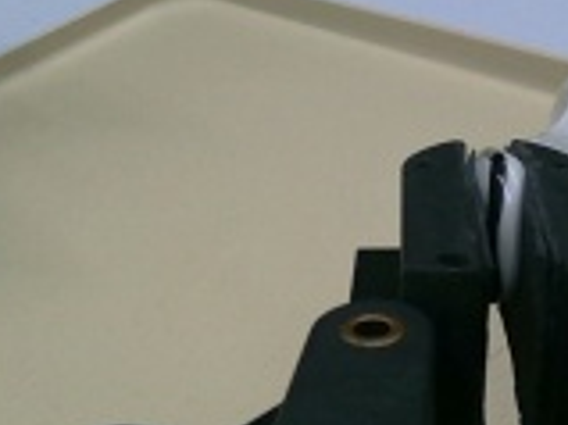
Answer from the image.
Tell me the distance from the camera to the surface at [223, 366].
around 0.209m
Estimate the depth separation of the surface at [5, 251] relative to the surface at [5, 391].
around 0.048m
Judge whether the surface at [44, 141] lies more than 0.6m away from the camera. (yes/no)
no
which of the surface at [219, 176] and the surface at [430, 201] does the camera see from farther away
the surface at [219, 176]
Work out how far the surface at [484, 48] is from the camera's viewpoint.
around 0.283m
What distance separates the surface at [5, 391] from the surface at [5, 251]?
around 0.062m
